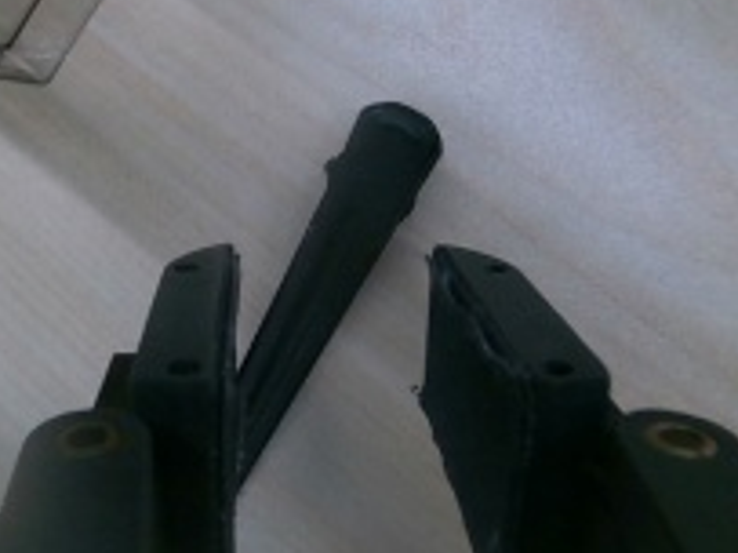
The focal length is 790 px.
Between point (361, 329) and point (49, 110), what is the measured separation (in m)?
0.06

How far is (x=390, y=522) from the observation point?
130 millimetres

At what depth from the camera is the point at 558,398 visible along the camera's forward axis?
7.3cm

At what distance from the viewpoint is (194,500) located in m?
0.07

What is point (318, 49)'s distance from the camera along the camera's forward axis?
0.12m

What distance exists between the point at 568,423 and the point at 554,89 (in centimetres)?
6.4

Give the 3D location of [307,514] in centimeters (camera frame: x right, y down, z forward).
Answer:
(-1.0, 3.9, 13.1)

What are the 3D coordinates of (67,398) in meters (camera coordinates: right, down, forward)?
(-0.052, 0.021, 0.132)

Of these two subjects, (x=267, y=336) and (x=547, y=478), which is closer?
(x=547, y=478)

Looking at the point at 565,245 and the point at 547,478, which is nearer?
the point at 547,478

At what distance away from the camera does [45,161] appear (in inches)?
5.03

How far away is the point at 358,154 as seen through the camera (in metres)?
0.10

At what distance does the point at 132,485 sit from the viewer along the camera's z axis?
6.2 centimetres

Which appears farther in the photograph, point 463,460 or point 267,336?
point 267,336

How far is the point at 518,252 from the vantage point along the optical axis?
0.12 m

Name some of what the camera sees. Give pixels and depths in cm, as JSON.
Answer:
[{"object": "black pen", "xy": [350, 238], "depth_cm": 10.0}]

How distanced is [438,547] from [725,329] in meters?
0.06
